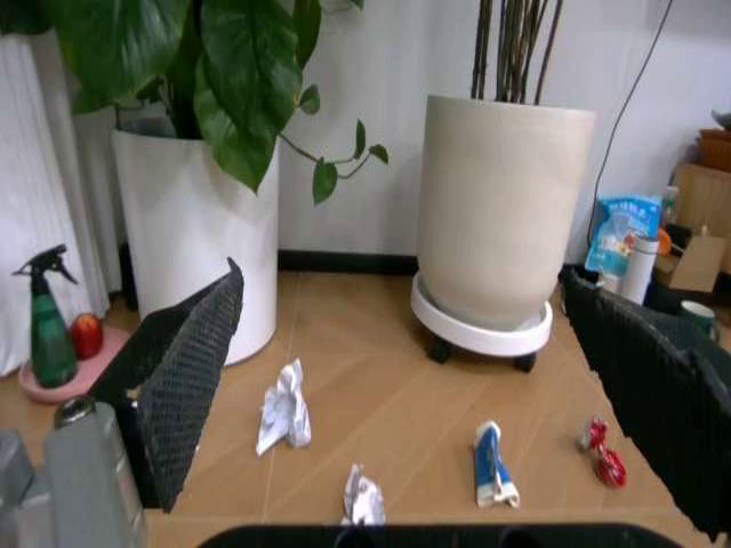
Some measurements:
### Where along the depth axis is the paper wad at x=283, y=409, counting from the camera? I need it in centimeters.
73.6

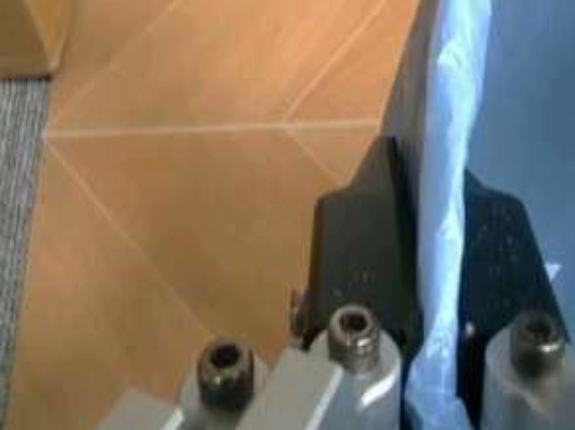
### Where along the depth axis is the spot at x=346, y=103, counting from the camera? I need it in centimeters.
56.1

